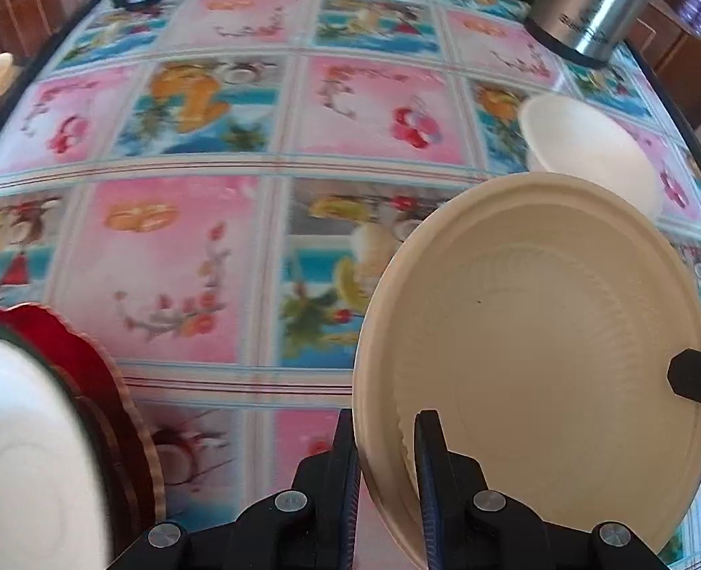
Prompt: Of the two, pixel [439, 246] and pixel [628, 118], which is closest to the camera?
Response: pixel [439, 246]

Prompt: Of the two, pixel [636, 108] and pixel [476, 327], which is closest to the camera?
Response: pixel [476, 327]

Prompt: Q: distance between pixel [628, 118] and pixel [553, 260]? Round it.
Response: 37 centimetres

